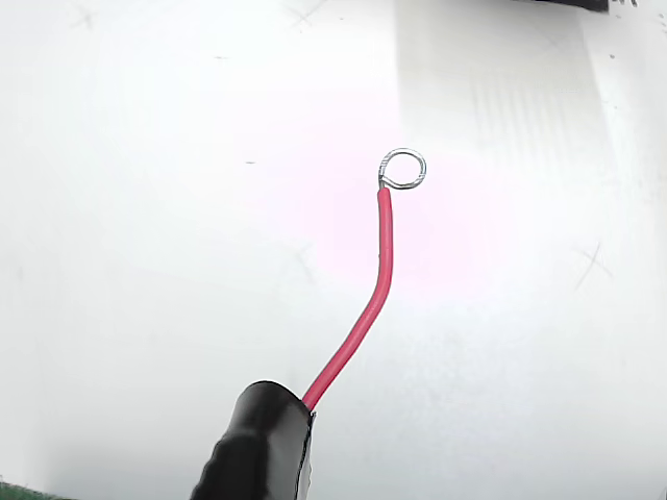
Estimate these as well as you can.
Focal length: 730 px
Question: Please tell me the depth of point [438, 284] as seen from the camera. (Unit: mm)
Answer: approximately 248mm

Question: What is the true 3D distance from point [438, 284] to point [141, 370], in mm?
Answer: approximately 106mm

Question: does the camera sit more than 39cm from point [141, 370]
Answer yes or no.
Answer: no

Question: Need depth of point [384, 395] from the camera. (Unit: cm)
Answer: approximately 23.0cm

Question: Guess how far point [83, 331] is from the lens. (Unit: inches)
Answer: approximately 9.3in

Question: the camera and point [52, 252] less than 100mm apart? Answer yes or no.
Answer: no

